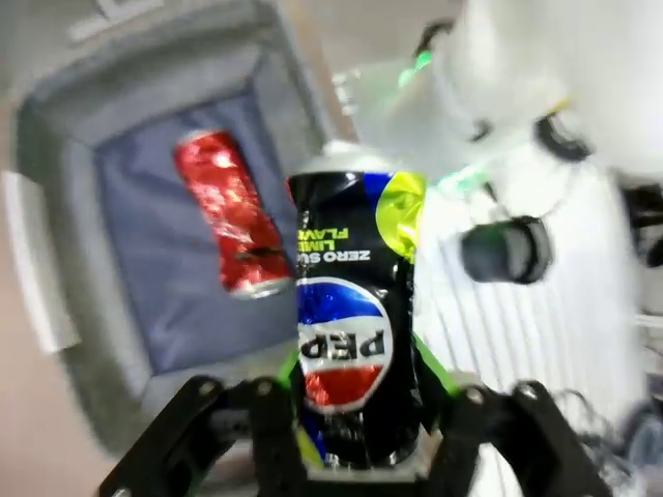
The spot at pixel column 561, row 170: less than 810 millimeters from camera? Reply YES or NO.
YES.
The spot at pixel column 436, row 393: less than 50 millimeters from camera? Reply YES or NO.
NO.
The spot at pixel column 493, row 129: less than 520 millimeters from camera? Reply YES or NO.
YES.
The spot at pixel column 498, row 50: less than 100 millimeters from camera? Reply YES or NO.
NO.
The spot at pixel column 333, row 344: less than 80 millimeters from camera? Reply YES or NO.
NO.
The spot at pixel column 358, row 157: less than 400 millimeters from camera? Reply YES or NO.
YES.
